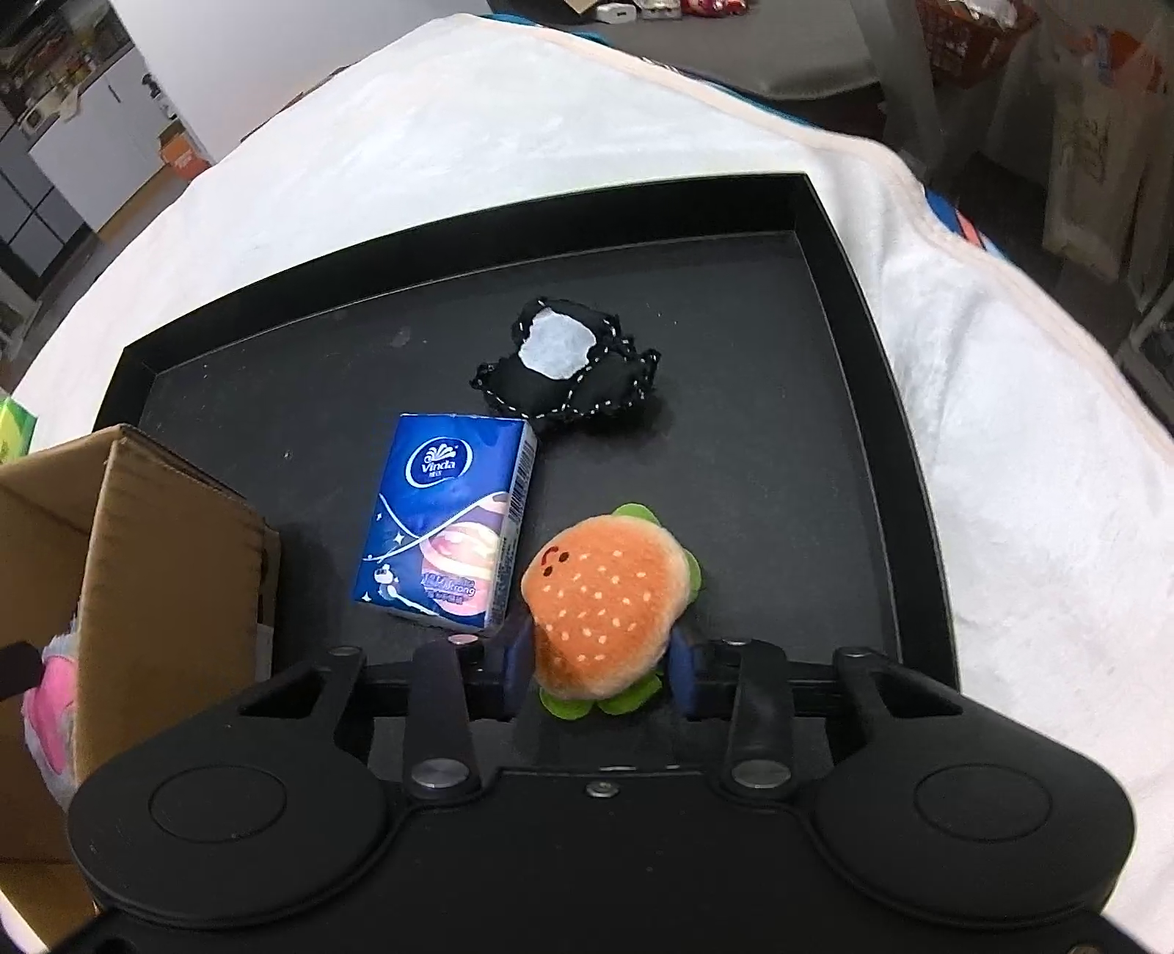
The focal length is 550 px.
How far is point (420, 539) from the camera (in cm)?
17.3
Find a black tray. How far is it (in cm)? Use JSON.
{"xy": [844, 353], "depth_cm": 19.2}
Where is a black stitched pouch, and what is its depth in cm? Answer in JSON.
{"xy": [573, 368], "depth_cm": 19.4}
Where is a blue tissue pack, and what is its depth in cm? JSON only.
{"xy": [448, 529], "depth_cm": 17.3}
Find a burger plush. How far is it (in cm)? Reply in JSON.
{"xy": [610, 595], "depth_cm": 12.5}
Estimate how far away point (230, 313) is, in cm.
24.9
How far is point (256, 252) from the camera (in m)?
0.33
